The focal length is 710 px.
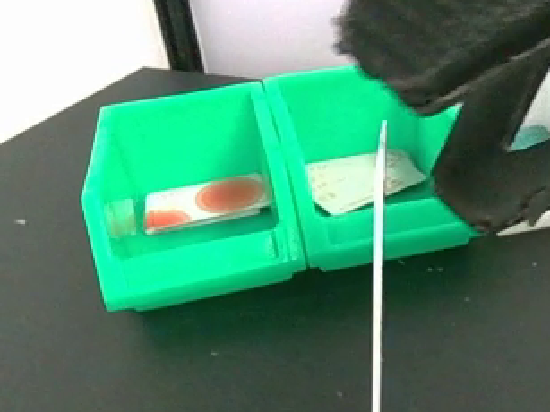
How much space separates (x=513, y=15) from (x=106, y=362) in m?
0.381

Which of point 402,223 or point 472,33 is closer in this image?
point 472,33

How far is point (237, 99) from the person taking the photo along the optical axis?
1.798ft

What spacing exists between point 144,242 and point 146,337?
0.334ft

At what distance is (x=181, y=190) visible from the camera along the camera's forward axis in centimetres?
56.8

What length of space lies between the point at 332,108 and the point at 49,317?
257 millimetres

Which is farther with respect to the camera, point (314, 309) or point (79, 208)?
point (79, 208)

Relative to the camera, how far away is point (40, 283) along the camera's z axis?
501mm

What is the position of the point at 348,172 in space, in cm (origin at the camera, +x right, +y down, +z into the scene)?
(5.8, -2.5, 55.7)

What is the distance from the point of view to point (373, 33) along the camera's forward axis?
3.20 inches

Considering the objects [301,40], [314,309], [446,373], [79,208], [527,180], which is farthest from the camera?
[301,40]

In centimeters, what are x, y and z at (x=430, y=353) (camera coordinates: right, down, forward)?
(8.6, 8.1, 37.4)

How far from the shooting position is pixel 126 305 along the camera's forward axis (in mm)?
424

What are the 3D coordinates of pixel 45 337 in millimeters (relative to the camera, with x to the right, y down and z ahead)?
(-140, 82, 447)

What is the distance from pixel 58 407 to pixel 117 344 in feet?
0.172

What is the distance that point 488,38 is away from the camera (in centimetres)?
7.4

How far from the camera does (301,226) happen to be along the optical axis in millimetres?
418

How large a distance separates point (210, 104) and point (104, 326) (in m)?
0.191

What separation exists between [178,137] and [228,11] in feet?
1.123

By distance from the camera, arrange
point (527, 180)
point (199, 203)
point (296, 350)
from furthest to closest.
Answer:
point (199, 203) > point (296, 350) > point (527, 180)

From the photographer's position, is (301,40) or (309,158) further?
(301,40)

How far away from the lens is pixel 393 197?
0.519 meters

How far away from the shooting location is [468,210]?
119 millimetres
